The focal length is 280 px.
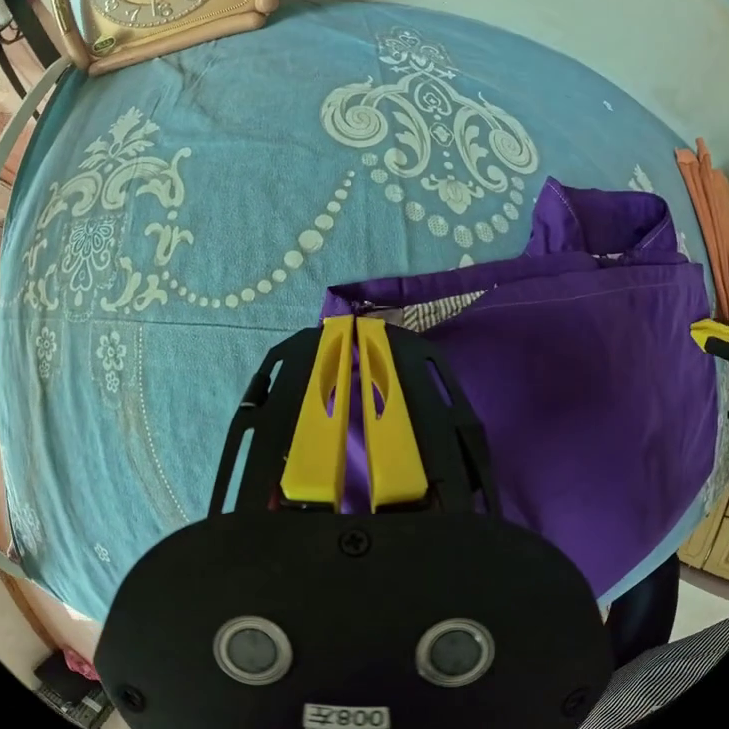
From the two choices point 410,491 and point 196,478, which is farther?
point 196,478

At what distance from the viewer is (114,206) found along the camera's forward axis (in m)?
0.19

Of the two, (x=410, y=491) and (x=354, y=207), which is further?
(x=354, y=207)

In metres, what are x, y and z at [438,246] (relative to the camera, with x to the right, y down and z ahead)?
(0.066, -0.102, 0.226)

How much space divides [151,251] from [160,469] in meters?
0.20

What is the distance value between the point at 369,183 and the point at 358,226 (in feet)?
0.15

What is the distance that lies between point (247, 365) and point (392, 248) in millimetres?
155

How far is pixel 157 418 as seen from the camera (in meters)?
0.20

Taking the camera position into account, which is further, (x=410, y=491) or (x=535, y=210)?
(x=535, y=210)

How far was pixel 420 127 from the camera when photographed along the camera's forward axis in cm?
22.1

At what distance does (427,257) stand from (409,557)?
8.80 inches

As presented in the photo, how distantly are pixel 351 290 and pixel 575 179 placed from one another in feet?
1.06

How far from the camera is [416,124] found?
0.722 feet

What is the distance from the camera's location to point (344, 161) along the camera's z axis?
21.6cm

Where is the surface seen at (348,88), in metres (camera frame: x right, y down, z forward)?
(-0.015, -0.302, 0.211)

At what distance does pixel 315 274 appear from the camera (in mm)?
217

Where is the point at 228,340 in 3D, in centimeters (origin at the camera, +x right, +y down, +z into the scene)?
(-11.1, -1.7, 21.1)

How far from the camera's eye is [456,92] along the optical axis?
0.727ft

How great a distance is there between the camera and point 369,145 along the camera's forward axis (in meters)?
0.22

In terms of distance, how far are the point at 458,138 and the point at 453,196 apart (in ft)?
0.26

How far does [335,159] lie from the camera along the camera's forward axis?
215mm
